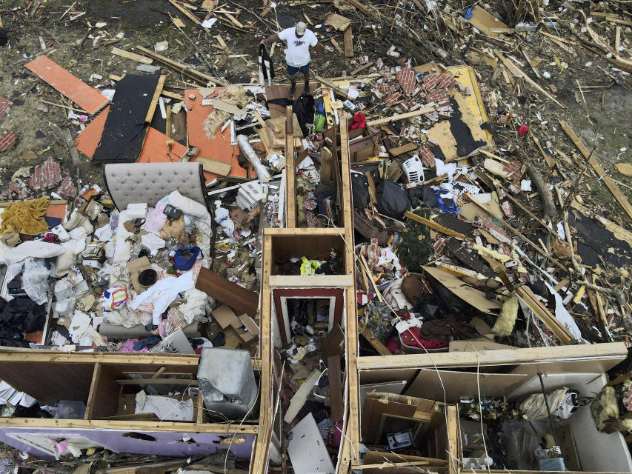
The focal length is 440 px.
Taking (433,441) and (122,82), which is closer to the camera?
(433,441)

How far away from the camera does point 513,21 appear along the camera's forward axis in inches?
394

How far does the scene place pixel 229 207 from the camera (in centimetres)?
781

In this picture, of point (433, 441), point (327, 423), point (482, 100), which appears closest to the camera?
point (433, 441)

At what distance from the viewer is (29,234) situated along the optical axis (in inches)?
285

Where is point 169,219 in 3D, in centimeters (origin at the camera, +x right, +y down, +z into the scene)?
(-230, -27, 685)

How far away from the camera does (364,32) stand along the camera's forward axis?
978cm

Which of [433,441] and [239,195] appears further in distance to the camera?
[239,195]

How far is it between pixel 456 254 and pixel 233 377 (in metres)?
4.19

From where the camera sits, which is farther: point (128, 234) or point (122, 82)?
point (122, 82)

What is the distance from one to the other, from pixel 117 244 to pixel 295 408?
147 inches

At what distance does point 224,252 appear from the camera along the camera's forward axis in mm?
7326

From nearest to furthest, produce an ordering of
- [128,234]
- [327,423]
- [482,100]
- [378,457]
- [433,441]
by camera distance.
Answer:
[378,457]
[433,441]
[327,423]
[128,234]
[482,100]

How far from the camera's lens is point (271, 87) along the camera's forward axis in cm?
874

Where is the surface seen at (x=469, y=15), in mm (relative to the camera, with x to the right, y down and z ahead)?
(3483, -5023, 9987)

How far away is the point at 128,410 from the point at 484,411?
429 centimetres

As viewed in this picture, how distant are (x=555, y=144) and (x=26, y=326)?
967 cm

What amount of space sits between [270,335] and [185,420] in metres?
1.80

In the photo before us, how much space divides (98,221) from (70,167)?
1532mm

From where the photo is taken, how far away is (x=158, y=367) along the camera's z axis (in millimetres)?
4749

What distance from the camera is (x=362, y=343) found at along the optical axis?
21.0 feet

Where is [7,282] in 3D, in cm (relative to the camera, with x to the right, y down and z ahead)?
(-470, 70, 664)

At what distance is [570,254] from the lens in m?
7.22
